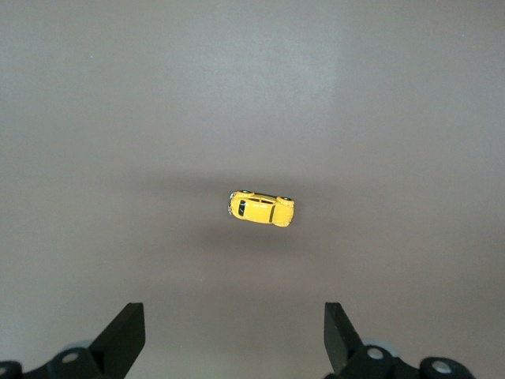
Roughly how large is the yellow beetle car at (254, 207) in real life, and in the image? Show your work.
Physical size ≈ 10.6 cm
Opposite edges: (229, 203), (293, 213)
Size in pixels = √((293 - 229)² + (213 - 203)²) = 65 px
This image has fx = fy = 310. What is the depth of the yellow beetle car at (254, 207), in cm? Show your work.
Depth = focal length · physical size / size in pixels = 310 · 10.6 / 65 = 50.6 cm
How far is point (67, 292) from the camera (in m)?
0.565
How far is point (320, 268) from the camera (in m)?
0.548
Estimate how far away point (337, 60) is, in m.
0.470
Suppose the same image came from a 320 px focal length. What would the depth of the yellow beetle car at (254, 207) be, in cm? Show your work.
Depth = focal length · physical size / size in pixels = 320 · 10.6 / 65 = 52.2 cm
